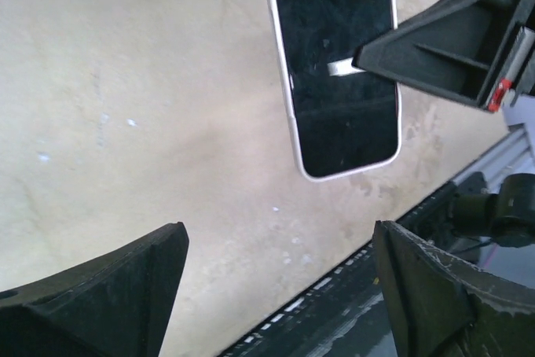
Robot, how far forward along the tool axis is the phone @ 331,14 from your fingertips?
4.5 inches.

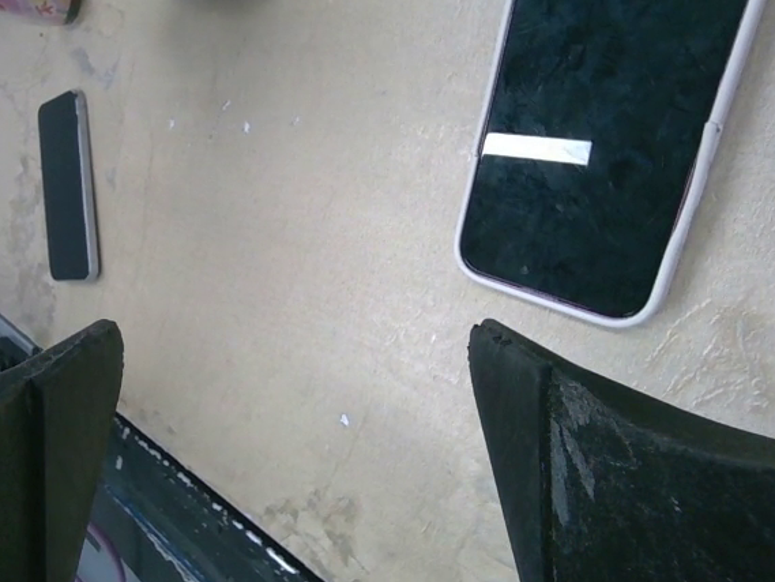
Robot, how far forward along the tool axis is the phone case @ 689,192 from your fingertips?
1.9 inches.

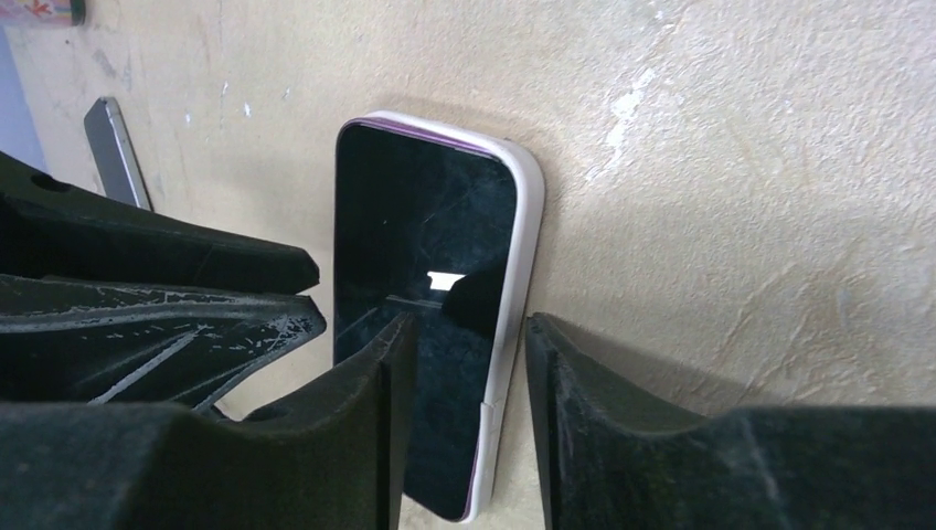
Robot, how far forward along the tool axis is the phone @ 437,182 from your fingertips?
1.1 inches.

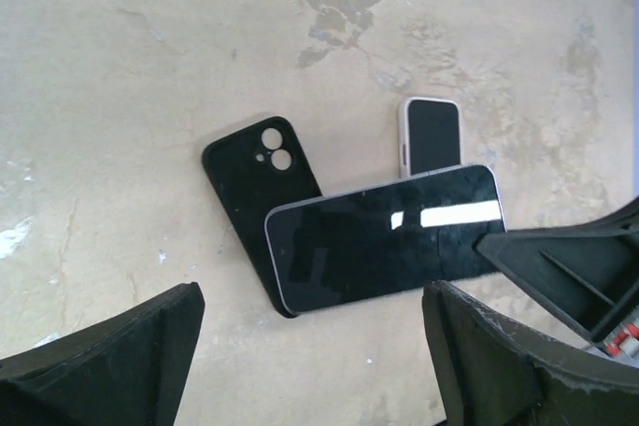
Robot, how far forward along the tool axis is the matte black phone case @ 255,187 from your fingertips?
5.7 inches.

